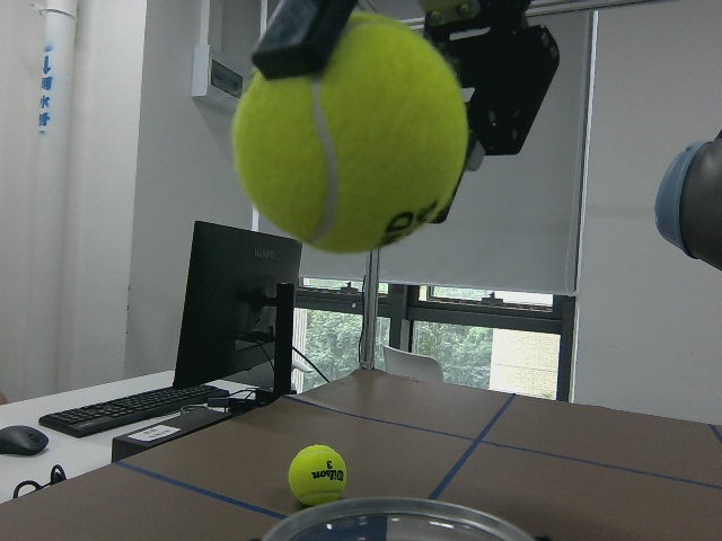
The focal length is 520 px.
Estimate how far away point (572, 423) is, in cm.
102.6
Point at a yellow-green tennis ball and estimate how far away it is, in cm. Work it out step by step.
Pixel: (352, 149)
Endpoints: (252, 202), (454, 79)
Apparent span = √((454 - 252)² + (202 - 79)²) = 237 px
Physical span ≈ 6.8 cm
Distance = focal length · physical span / apparent span = 520 · 6.8 / 237 = 14.9 cm
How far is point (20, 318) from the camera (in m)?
2.322
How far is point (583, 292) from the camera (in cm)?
226.4
